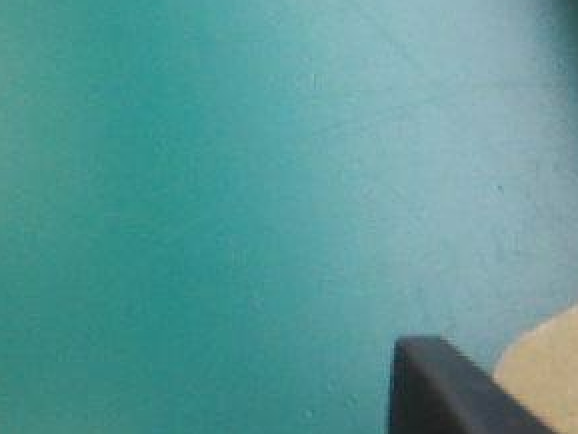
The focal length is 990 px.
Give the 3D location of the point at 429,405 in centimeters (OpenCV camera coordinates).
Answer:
(1.4, 1.9, 10.4)

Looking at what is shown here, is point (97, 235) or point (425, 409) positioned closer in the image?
point (425, 409)

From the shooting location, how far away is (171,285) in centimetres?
41.3

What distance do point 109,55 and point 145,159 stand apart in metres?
0.054

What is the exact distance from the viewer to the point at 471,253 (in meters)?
0.394

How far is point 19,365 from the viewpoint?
41.8 cm

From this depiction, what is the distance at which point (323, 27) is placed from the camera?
424 millimetres

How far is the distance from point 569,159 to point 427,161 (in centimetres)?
5.2

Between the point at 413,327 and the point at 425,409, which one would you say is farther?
the point at 413,327

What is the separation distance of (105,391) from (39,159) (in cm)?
10.8

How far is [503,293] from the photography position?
1.277 ft

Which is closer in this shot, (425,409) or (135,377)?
(425,409)

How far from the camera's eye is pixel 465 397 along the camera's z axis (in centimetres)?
10.2

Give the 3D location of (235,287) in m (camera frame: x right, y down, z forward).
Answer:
(-0.022, 0.029, 0.408)

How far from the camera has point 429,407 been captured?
0.340 ft

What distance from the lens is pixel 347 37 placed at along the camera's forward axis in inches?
16.58

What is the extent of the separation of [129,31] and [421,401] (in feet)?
1.182

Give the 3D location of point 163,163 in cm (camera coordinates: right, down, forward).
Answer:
(-5.4, -2.3, 42.5)

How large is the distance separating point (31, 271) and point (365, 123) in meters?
0.158

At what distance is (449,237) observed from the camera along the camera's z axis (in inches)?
15.63

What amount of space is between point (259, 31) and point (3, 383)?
188 millimetres
